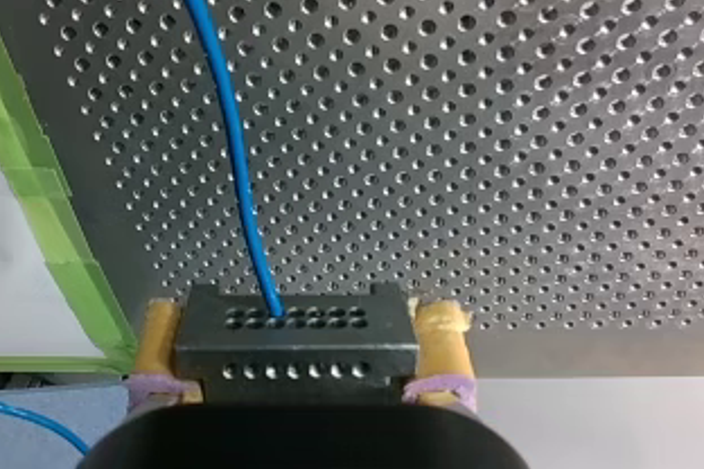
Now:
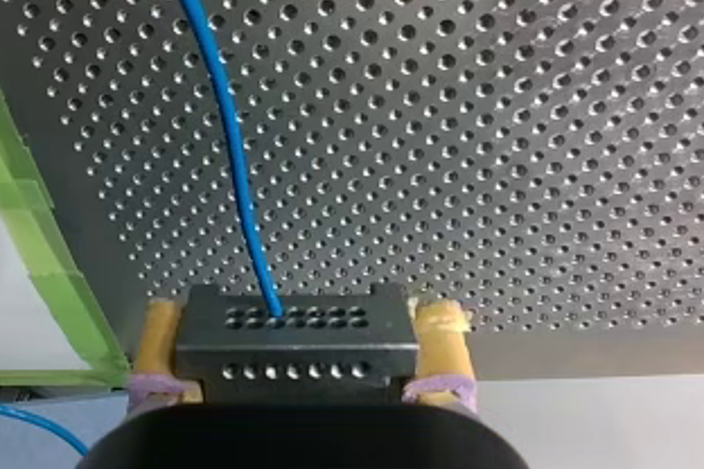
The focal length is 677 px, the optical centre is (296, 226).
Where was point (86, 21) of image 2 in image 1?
[108, 11]
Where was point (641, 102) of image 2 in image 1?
[661, 102]
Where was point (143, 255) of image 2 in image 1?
[159, 246]
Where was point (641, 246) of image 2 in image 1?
[658, 247]
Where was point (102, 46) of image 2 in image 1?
[123, 36]
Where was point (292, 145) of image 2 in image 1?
[309, 138]
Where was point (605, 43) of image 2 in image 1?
[626, 42]
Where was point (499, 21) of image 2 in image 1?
[520, 17]
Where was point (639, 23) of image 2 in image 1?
[661, 22]
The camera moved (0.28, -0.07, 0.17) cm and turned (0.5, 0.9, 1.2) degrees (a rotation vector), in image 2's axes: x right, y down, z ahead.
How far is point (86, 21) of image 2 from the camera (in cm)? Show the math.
Match in image 1: (108, 11)
Lens distortion: small
Without the rotation = (108, 11) rotated by (-0.5, -0.9, -1.2) degrees = (93, 21)
Shift in x = 93 − 86 = 7 px, too small to triangulate
Depth by eye ≈ 37.7 cm
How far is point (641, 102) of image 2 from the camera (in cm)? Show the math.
Match in image 1: (661, 102)
Lens distortion: small
Without the rotation = (661, 102) rotated by (-0.5, -0.9, -1.2) degrees = (644, 102)
Shift in x = 644 − 641 = 3 px, too small to triangulate
Depth by eye ≈ 37.9 cm
